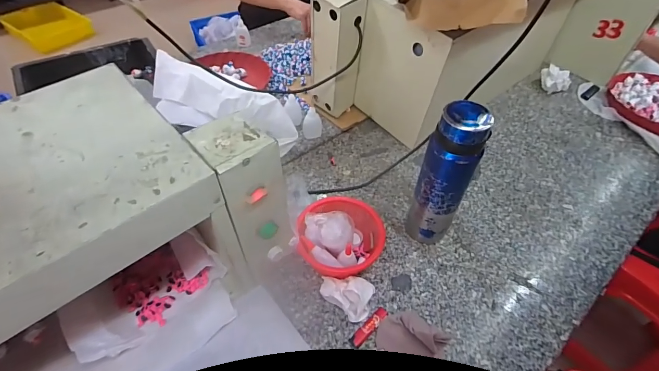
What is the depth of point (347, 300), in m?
0.544
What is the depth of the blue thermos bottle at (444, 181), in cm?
58.0
